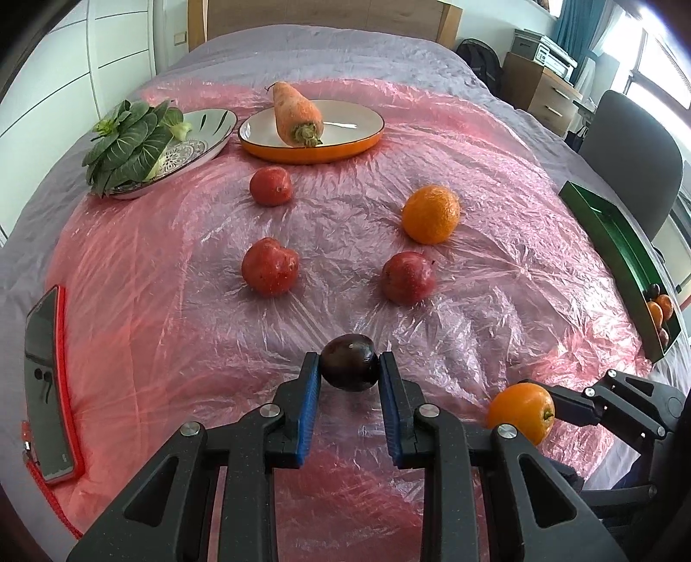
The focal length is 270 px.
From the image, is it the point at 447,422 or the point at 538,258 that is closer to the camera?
the point at 447,422

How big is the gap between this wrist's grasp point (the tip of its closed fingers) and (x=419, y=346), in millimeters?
42

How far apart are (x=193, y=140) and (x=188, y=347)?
30.1 centimetres

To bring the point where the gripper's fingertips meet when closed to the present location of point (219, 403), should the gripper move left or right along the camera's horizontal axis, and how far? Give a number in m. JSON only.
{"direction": "left", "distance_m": 0.061}

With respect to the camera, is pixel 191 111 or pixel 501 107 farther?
pixel 501 107

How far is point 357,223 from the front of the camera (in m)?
0.186

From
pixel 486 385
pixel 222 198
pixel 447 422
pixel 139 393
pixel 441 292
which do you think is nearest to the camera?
pixel 447 422

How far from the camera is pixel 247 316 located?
139 millimetres

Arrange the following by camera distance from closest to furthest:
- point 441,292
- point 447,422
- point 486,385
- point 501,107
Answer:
point 447,422 → point 486,385 → point 441,292 → point 501,107

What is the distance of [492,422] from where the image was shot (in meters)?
0.108

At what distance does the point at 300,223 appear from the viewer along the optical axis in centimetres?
18.2

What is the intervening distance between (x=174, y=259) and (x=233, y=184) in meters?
0.086

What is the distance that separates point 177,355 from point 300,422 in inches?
3.46

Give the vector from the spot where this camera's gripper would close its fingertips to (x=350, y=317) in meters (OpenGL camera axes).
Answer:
(0.002, 0.020, -0.018)

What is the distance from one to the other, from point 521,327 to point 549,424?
0.075 m

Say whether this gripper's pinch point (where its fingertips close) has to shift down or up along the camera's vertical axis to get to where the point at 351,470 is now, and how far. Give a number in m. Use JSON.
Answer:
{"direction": "down", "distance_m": 0.046}

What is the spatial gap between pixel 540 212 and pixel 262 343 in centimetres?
28.8

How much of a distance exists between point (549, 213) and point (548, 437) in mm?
234

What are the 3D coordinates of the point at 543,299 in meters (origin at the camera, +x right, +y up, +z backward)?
(0.148, -0.006, -0.160)

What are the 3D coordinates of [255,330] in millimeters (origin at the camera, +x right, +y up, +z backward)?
(-48, -21, -135)

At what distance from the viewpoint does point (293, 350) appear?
0.131 m

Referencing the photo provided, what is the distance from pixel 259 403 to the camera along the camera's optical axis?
113 mm

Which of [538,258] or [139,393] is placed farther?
[538,258]

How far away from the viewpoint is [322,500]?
90 mm

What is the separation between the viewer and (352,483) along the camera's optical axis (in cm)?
9.7

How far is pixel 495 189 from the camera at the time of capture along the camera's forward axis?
22.6 centimetres

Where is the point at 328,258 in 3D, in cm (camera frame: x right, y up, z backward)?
(-1.2, 2.1, -16.8)
